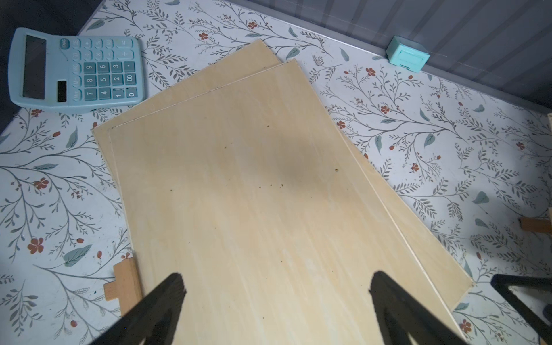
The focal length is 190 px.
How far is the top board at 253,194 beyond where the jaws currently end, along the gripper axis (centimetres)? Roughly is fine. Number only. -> 14
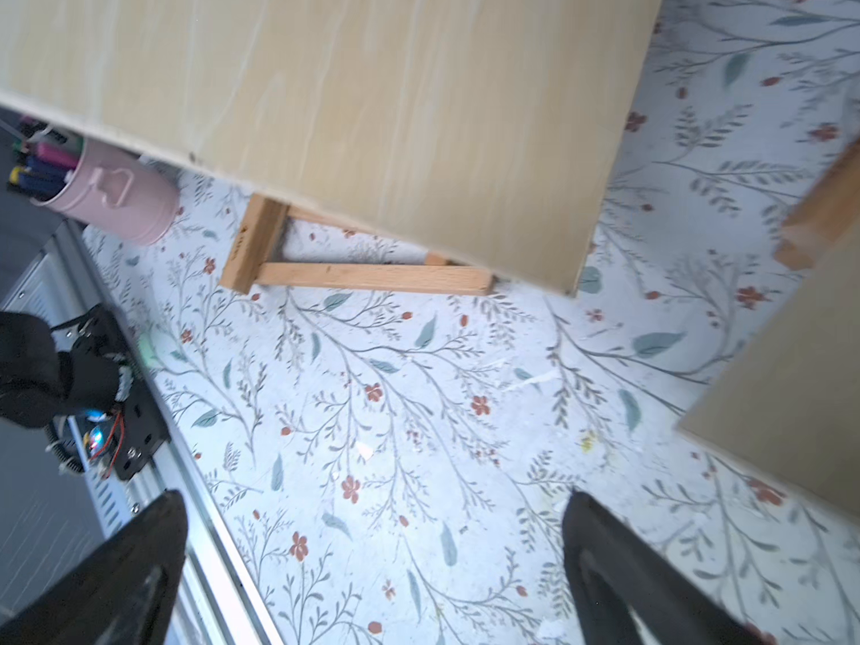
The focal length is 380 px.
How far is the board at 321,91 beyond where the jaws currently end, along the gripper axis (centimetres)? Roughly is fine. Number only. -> 7
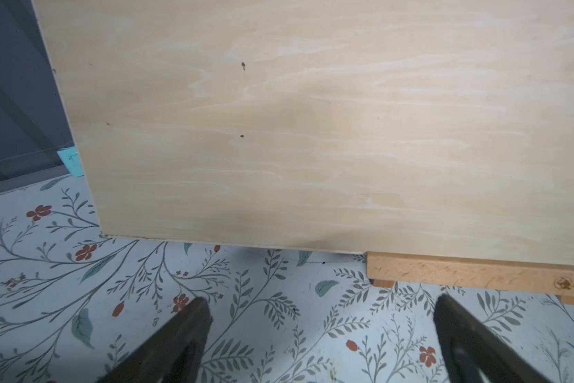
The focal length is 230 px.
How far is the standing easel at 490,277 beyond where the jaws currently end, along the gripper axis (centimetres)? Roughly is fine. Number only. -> 6
